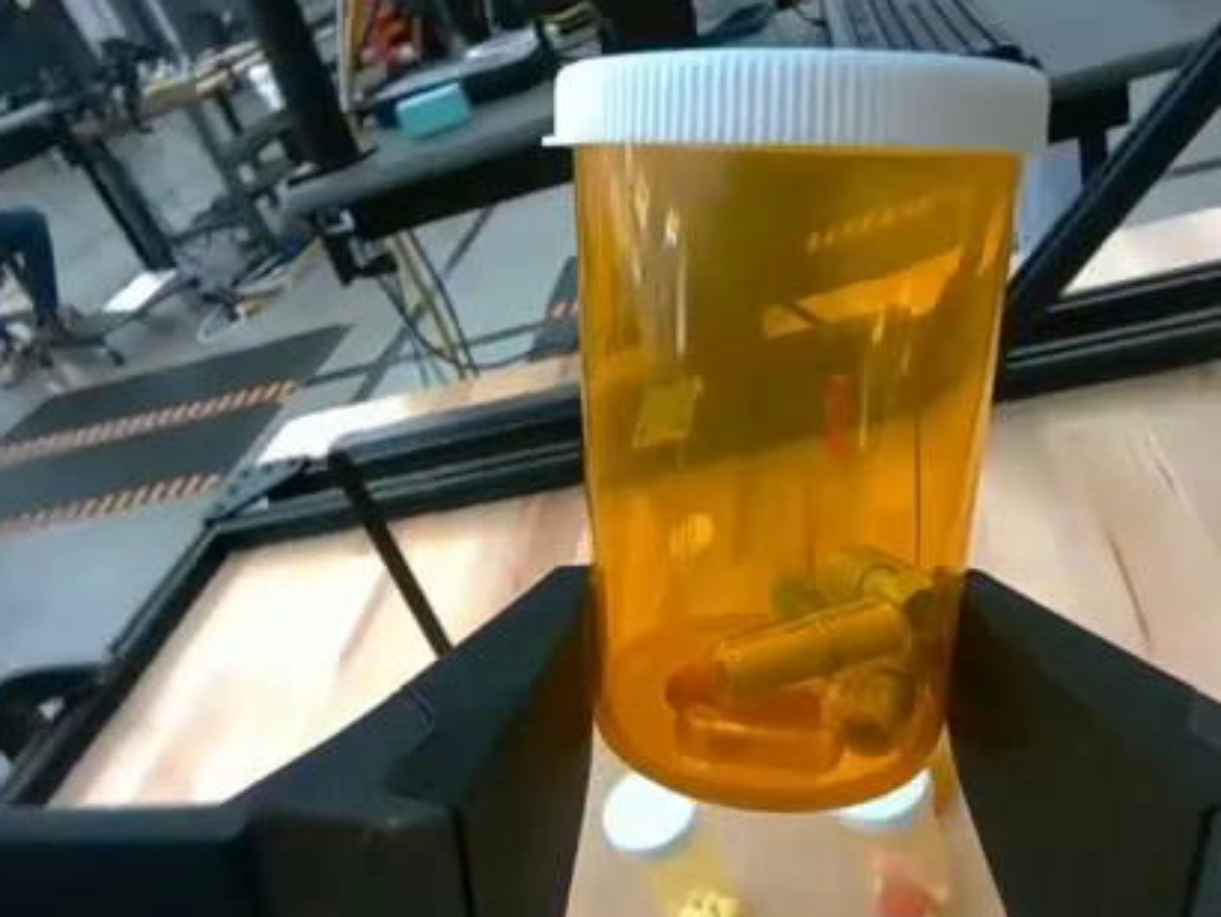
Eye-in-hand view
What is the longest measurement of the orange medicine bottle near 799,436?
2.5 inches
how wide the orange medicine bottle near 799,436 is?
1.5 inches
